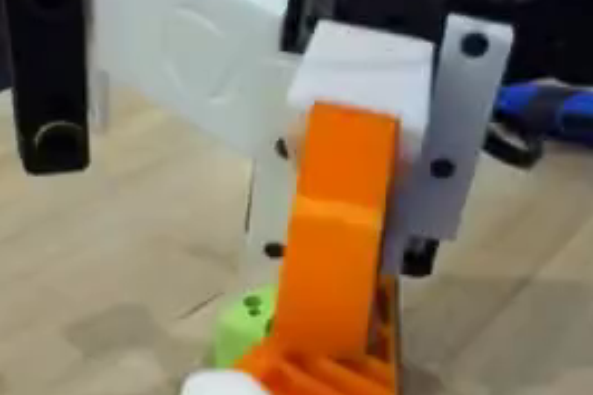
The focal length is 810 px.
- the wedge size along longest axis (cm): 5
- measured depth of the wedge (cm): 16
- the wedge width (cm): 2
